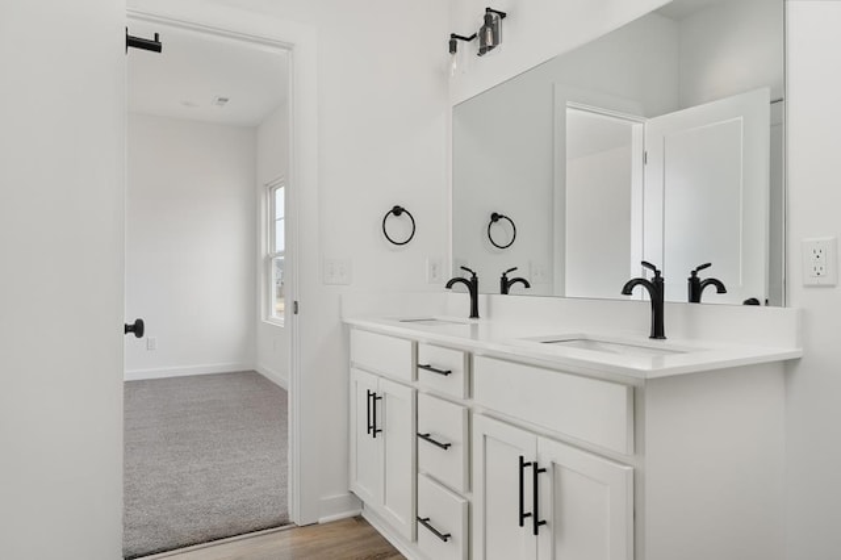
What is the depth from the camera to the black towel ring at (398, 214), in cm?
256.4
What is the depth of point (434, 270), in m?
2.682
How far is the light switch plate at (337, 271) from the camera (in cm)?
243.6
